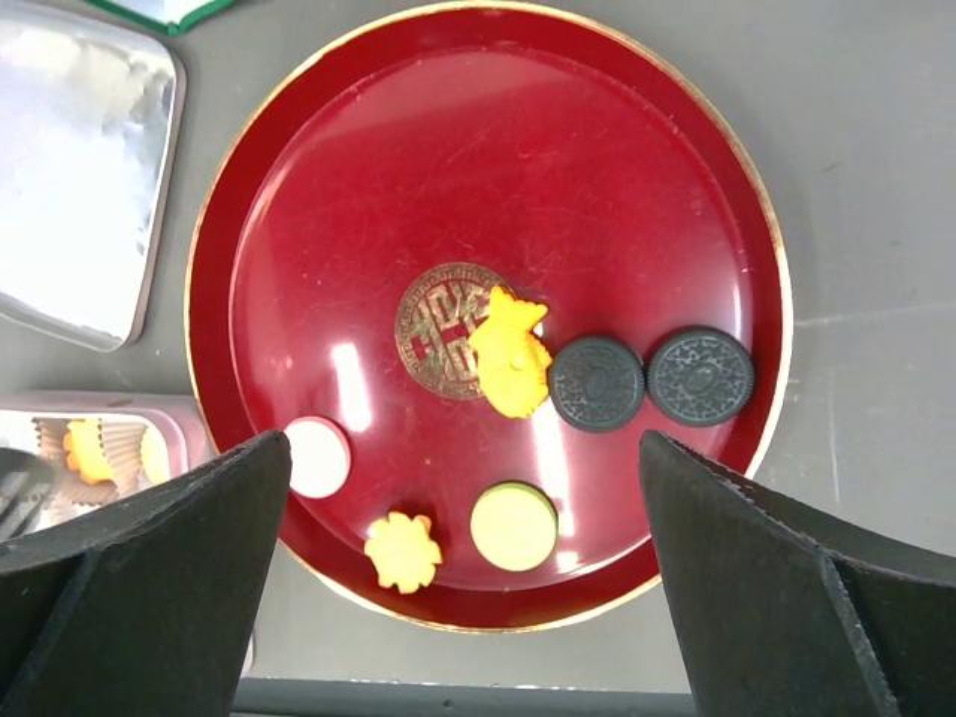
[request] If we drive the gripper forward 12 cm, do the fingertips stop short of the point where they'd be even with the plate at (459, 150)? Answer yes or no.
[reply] yes
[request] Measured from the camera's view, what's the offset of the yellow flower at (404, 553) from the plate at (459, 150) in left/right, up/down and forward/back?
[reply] left 3.0 cm, then down 20.7 cm, then forward 1.6 cm
